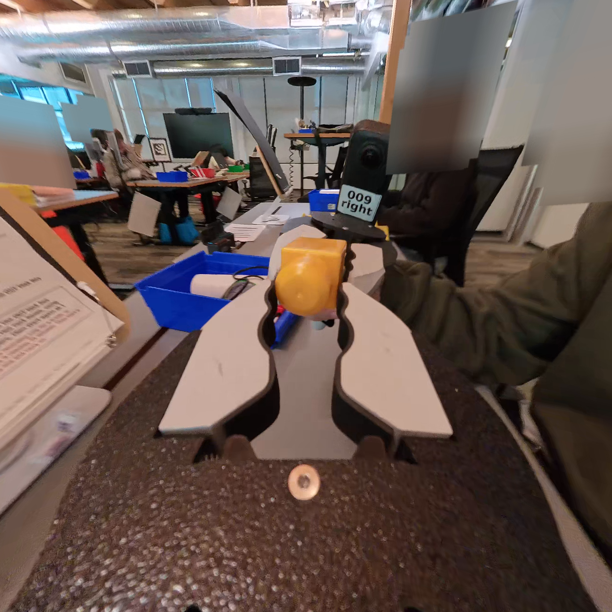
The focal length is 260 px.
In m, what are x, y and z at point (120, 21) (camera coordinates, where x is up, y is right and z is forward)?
(4.660, -3.043, 4.201)

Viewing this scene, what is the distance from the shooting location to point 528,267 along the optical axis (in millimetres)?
355

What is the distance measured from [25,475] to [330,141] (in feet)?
10.10

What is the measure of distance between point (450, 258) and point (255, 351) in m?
1.26

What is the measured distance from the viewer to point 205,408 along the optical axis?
0.07m

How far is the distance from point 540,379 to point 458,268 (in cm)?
90.5

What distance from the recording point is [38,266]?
309 millimetres

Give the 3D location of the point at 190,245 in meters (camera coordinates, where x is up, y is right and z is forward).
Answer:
(0.783, -1.495, 3.330)

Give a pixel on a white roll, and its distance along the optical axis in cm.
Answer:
[212,284], 56.7 cm

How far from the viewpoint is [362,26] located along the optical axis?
4054 millimetres

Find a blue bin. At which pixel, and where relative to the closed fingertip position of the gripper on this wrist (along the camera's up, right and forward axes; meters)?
(173,298), offset (0.003, -0.244, 0.331)

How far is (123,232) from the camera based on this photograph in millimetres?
3878

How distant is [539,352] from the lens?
0.35 meters

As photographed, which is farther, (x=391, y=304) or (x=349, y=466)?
(x=391, y=304)

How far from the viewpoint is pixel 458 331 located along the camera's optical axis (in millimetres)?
366

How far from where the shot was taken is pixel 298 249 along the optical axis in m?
0.13

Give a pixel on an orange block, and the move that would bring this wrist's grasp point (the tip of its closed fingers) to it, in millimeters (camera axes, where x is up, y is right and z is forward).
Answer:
(309, 279), offset (2, 2, -24)

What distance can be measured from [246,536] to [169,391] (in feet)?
0.14

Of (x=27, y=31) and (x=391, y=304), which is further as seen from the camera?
(x=27, y=31)
